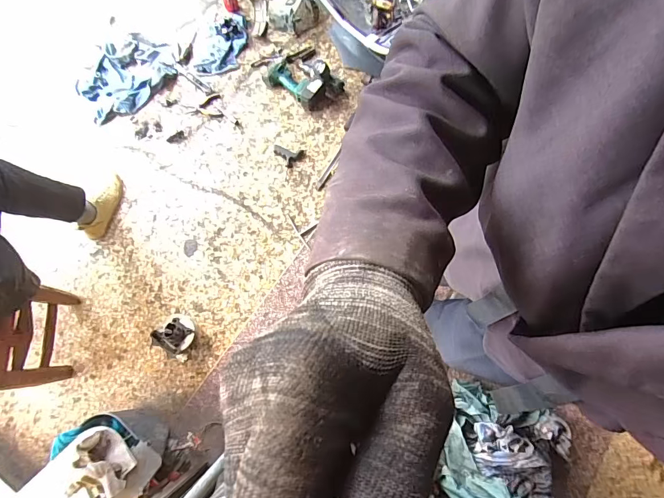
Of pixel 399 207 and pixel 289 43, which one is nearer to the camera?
pixel 399 207

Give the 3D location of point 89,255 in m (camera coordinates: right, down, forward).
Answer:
(-0.882, 0.025, 1.361)

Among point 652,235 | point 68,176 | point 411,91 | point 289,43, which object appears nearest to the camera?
point 652,235

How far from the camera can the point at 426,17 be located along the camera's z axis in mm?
248

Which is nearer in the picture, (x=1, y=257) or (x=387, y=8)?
(x=1, y=257)

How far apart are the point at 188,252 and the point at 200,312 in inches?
8.93

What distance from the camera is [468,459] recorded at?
3.549 feet

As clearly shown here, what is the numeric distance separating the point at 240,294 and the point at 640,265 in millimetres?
1249

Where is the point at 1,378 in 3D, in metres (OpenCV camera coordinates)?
(-0.877, 0.346, 0.989)

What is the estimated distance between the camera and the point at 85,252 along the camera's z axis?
1.364 metres

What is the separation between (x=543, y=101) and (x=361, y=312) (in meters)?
0.141

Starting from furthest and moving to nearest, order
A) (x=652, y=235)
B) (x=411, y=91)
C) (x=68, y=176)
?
(x=68, y=176) > (x=411, y=91) > (x=652, y=235)

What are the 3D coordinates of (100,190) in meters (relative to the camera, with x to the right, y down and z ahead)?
(-0.864, -0.217, 1.404)

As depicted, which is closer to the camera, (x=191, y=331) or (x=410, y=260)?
(x=410, y=260)

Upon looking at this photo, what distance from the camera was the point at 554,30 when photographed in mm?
161

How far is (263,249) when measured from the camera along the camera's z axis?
4.500ft

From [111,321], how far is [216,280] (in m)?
0.378

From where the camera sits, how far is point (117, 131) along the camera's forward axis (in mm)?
1498

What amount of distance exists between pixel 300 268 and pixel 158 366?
577 mm

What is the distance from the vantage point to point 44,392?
1239 mm

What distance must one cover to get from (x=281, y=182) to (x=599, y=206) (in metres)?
1.349

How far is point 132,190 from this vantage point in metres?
1.438

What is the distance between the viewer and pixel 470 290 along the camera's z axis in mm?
485
